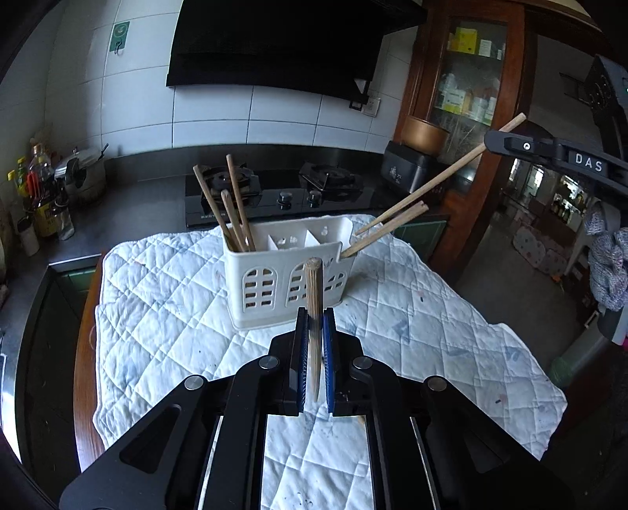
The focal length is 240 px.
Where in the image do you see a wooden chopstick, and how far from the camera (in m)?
(314,290), 0.117 m

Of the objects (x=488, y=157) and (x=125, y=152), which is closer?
(x=125, y=152)

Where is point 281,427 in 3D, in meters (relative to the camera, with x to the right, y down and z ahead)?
(-0.042, 0.206, 0.231)

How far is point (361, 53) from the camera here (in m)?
0.80

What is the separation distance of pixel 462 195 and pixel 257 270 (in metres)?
1.10

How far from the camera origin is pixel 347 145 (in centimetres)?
119.0

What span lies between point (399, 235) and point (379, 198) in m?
0.18

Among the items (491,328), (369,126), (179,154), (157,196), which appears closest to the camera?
(491,328)

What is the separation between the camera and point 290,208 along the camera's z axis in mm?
751

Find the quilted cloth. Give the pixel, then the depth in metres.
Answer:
(165,314), 0.325 metres

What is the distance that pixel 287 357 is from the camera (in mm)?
85

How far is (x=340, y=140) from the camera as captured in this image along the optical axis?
1.15 meters

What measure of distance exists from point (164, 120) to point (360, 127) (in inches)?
37.84

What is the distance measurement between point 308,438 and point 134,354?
265mm

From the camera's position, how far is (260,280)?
294 mm

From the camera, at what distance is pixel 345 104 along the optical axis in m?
1.03

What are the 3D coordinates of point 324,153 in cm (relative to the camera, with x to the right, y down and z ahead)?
(3.6, -49.6, 112.9)

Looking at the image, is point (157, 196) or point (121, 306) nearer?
point (121, 306)

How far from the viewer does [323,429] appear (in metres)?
0.24
